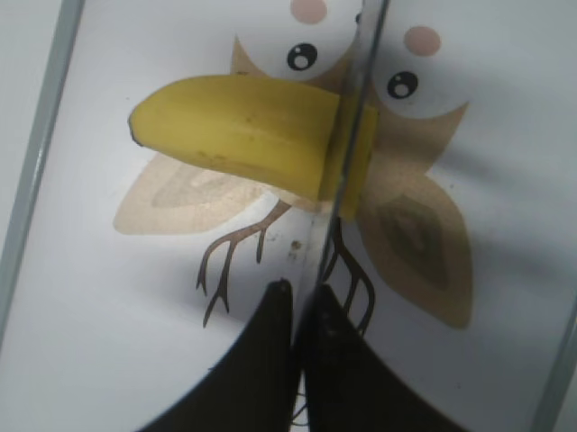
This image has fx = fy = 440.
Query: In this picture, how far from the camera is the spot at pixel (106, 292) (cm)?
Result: 17cm
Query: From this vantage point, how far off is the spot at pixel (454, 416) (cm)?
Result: 17cm
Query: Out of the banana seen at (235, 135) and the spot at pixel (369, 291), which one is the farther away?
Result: the spot at pixel (369, 291)
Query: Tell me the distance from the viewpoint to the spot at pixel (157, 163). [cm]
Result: 17cm
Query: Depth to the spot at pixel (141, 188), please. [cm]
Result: 17cm
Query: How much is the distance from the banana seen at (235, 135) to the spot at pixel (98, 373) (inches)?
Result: 4in
